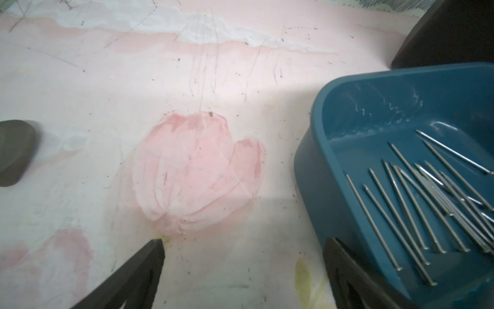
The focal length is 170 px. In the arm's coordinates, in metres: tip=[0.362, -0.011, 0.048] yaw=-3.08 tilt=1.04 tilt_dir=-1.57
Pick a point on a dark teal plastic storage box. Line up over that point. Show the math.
Dark teal plastic storage box: pixel (369, 110)
Going straight down, the gripper lands at: (239, 253)
Offset right in the image: about 0.109 m
Offset up in the image: about 0.099 m
Image right, in the arm's axes = (cos(yaw), sin(yaw)) = (cos(-3.08), sin(-3.08)) = (-0.998, -0.062)
Image up, in the arm's axes = (-sin(yaw), cos(yaw)) = (0.062, -0.998)
Move = offset right * image right + offset up * image up = 0.109 * (-0.998, -0.062) + 0.099 * (0.062, -0.998) = (-0.103, -0.106) m
Target = tip + move = (0.362, -0.011) + (-0.103, -0.106) = (0.259, -0.117) m
Distance to move = sqrt((-0.103)^2 + (-0.106)^2) = 0.148 m
Lined up already (within 0.02 m)? 0.148 >= 0.02, so no
